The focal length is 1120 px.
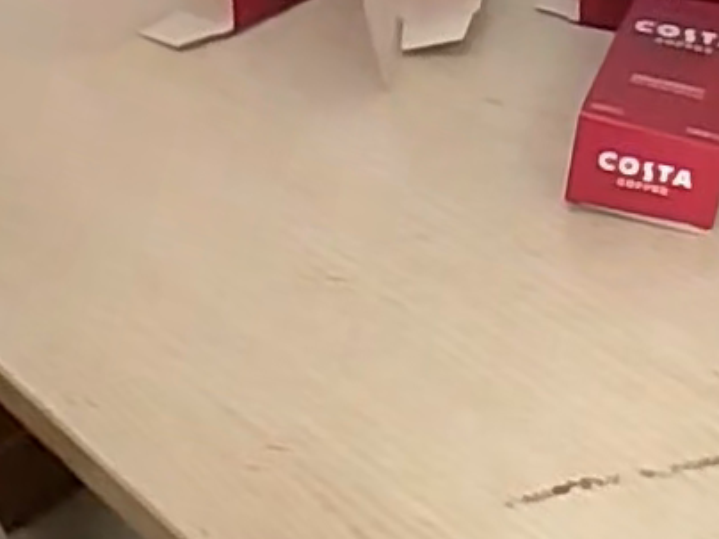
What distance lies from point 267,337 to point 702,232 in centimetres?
16.1

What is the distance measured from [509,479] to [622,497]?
34 mm

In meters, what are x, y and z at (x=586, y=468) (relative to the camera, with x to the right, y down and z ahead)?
(0.068, 0.060, 0.331)

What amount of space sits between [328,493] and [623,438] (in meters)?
0.09

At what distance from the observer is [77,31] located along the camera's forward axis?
0.54 m

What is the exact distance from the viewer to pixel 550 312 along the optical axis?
383 millimetres

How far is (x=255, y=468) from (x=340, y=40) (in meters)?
0.25

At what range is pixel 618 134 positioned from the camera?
39.3cm

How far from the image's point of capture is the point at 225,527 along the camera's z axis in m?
0.33

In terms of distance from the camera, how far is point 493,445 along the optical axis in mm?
342

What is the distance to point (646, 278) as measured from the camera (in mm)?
391

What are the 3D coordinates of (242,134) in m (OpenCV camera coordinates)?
(-0.045, -0.056, 0.483)

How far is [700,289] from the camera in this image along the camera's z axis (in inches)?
15.15

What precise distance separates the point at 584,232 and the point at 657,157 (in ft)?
0.14

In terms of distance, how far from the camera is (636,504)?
12.71 inches

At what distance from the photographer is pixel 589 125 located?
1.307ft

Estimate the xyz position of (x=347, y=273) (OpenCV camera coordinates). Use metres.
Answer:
(-0.002, 0.001, 0.407)
